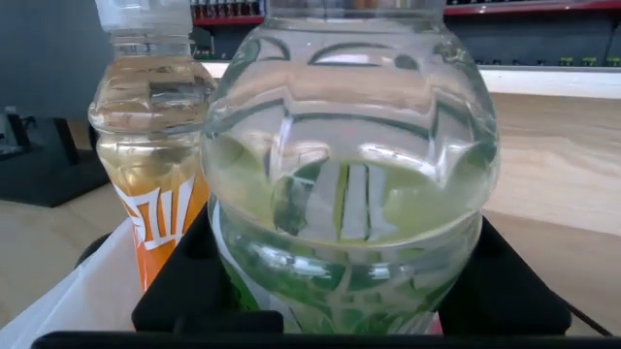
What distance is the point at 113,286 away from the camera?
7.55 inches

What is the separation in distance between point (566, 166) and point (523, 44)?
1.59 metres

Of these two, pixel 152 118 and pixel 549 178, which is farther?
pixel 549 178

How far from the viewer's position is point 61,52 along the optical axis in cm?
44.7

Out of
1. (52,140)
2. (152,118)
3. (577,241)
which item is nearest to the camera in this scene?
(152,118)

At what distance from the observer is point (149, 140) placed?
0.14 m

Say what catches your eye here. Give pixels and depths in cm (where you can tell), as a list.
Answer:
- white bag (58, 301): 17.6 cm
- green bottle (350, 194)
- orange bottle (155, 145): 14.6 cm

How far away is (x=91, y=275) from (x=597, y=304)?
1.253ft

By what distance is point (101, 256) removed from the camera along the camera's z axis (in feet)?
0.63

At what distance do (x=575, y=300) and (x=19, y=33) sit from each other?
748 mm

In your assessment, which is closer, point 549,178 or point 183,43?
point 183,43

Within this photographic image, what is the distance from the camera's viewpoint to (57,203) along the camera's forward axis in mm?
431

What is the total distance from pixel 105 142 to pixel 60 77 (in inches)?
16.71

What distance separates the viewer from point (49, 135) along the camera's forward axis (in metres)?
0.54

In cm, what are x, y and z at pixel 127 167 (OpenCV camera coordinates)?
(-8.6, -0.3, 14.9)

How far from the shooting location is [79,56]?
0.44 metres

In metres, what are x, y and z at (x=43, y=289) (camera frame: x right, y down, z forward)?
(-0.240, 0.105, 0.282)

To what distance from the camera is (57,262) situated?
320 mm
